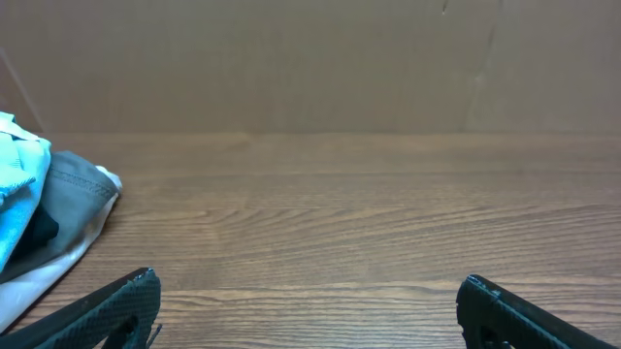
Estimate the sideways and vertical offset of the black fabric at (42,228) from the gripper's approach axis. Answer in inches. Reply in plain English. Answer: It's 9.0 in to the left and 3.4 in down in the gripper's frame.
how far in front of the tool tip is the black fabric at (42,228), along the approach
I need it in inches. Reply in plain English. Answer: Roughly 5.8 in.
